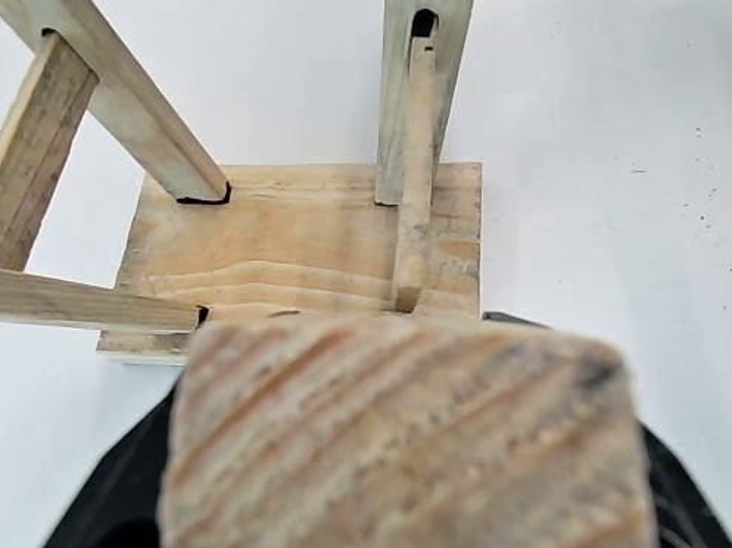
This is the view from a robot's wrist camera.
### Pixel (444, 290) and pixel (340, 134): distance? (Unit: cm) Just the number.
15.7

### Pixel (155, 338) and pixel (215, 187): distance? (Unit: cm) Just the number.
10.0

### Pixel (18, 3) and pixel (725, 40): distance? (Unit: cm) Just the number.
42.4

